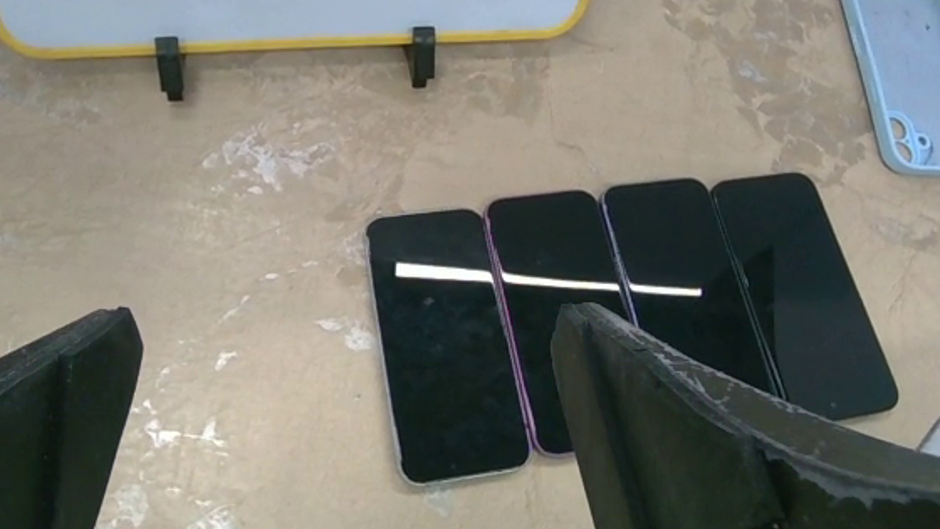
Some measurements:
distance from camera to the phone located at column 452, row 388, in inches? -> Roughly 15.1 in.
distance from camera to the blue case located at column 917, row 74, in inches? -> Roughly 19.2 in.
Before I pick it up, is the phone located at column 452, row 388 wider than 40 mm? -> Yes
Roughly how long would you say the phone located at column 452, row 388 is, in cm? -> About 14.3 cm.
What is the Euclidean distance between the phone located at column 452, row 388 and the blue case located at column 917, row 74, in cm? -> Estimated: 39.1 cm.
